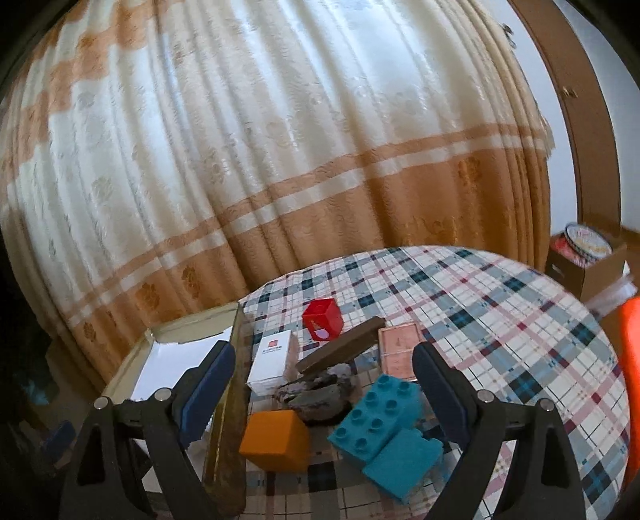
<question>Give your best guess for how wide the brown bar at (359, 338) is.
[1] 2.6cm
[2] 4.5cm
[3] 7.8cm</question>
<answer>[1] 2.6cm</answer>
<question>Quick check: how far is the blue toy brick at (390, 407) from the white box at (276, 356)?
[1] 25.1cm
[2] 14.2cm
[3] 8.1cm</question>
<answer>[2] 14.2cm</answer>
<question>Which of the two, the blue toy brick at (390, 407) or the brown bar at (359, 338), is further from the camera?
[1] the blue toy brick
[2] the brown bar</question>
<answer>[2] the brown bar</answer>
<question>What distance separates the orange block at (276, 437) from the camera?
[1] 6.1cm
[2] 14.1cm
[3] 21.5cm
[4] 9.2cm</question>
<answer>[2] 14.1cm</answer>
